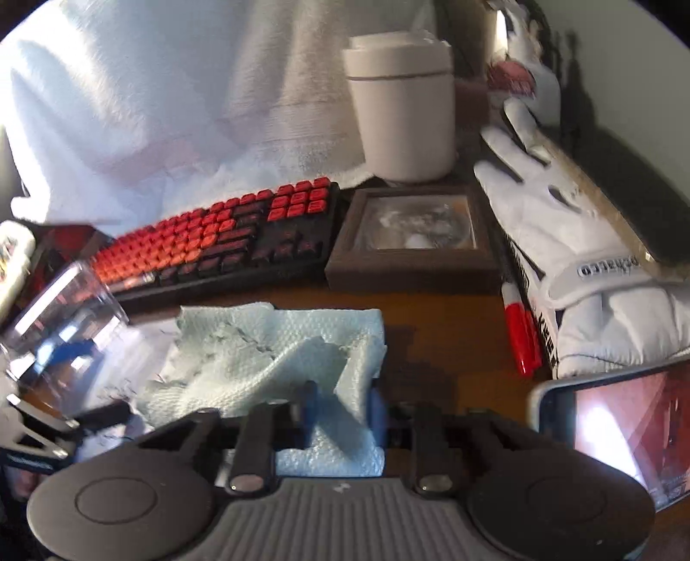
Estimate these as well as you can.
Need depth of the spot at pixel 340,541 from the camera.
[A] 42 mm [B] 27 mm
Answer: A
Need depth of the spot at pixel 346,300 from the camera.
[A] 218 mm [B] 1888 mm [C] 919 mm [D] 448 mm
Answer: A
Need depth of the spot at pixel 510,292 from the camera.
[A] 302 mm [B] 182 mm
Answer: B
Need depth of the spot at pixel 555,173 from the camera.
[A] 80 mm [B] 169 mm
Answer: B
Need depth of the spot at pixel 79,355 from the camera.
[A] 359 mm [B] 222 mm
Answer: B
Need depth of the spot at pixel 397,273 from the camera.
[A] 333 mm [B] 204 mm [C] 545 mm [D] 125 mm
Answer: B
